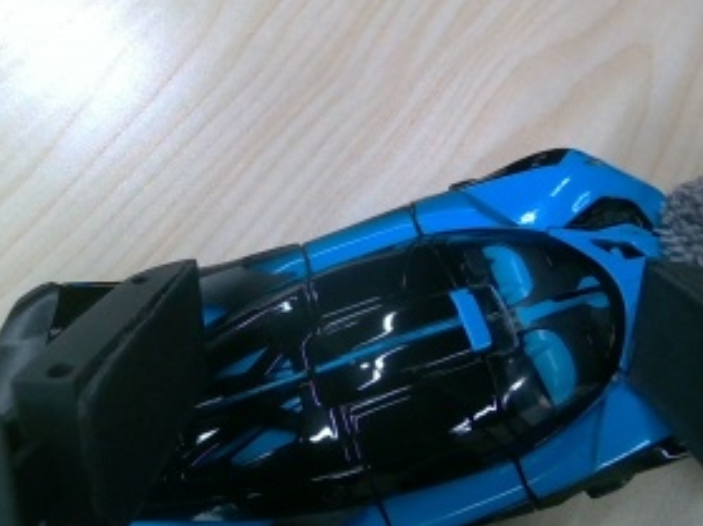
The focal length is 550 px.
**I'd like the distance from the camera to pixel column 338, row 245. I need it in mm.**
117

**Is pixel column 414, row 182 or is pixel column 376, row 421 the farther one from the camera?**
pixel column 414, row 182

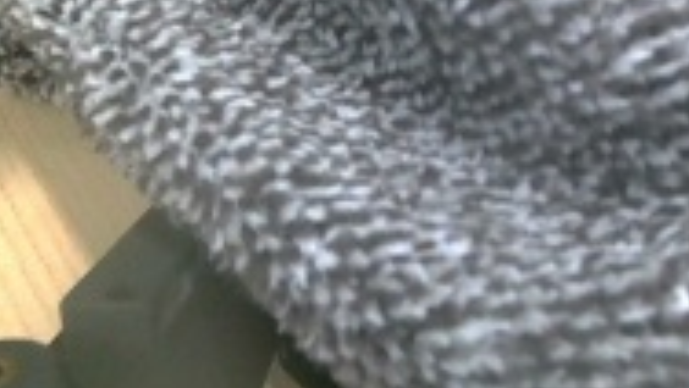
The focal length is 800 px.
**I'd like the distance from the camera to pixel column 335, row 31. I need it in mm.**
75

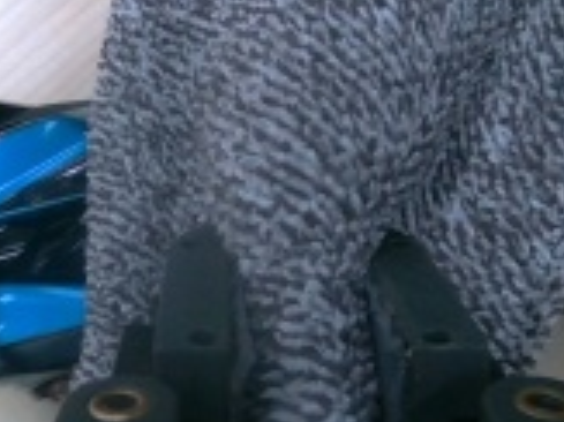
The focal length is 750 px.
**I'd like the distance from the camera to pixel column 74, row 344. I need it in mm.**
146

